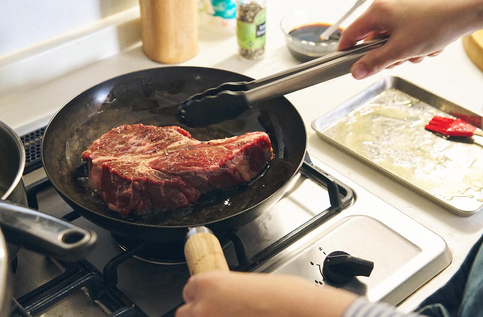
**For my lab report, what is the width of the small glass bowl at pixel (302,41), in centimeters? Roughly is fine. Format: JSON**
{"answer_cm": 8}

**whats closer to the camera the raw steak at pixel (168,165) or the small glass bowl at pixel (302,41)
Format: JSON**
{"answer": "raw steak"}

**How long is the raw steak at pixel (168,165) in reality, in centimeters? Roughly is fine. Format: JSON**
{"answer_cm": 18}

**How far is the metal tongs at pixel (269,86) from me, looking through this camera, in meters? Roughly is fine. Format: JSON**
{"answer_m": 0.67}

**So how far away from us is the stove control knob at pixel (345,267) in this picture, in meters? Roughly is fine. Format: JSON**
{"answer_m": 0.63}

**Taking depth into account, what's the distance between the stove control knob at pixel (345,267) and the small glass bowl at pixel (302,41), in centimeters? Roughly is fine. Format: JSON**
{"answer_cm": 38}

